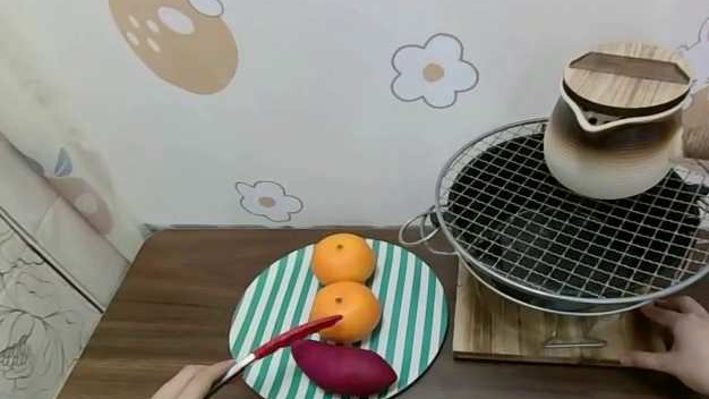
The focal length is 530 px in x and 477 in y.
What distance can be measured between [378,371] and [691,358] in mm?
289

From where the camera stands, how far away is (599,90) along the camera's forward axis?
40.0 centimetres

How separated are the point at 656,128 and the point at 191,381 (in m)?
0.459

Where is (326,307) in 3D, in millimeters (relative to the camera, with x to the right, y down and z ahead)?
(-29, 127, 557)

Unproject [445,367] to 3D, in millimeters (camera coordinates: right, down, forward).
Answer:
(97, 197, 540)

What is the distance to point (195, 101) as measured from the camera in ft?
2.469

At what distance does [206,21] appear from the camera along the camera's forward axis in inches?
20.10

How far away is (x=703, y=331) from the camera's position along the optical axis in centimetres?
42.9

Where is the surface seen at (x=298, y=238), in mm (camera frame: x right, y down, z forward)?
(-73, 60, 719)

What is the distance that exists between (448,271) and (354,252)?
0.116 m

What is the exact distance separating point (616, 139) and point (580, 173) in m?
0.042

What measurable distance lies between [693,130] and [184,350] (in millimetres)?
574

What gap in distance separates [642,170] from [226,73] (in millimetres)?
403

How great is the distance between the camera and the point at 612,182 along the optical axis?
0.435 m

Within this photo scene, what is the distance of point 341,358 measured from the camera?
20.58 inches

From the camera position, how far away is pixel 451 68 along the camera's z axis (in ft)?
1.752

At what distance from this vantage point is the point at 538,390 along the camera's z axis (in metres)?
0.503

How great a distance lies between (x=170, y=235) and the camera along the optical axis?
0.767 m
